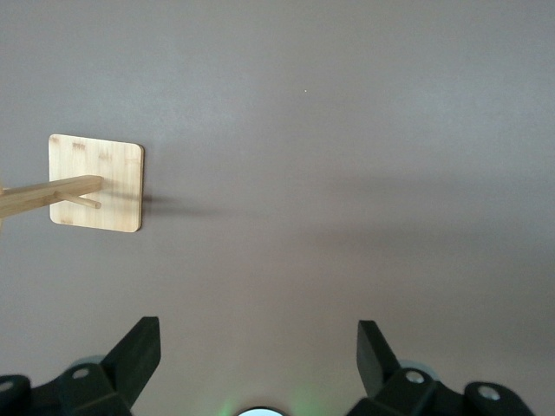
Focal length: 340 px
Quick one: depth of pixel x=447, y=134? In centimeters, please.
Approximately 58.9 cm.
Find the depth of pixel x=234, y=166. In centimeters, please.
Around 59.9 cm.
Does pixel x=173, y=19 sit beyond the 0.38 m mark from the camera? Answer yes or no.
Yes
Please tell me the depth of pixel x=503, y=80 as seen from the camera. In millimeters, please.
The camera is 570 mm from pixel x=503, y=80.
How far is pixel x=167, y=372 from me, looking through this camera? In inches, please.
It's about 26.9 in away.
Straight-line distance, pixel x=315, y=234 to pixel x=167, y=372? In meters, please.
0.416 m
